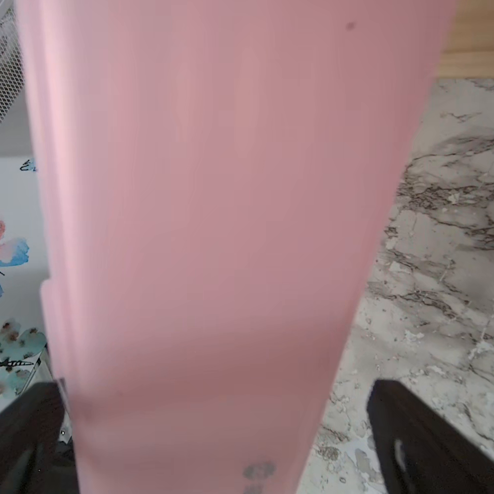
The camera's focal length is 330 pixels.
Operator: Say how far the tool tip is from the pink case at (230, 51).
Robot: 8.6cm.
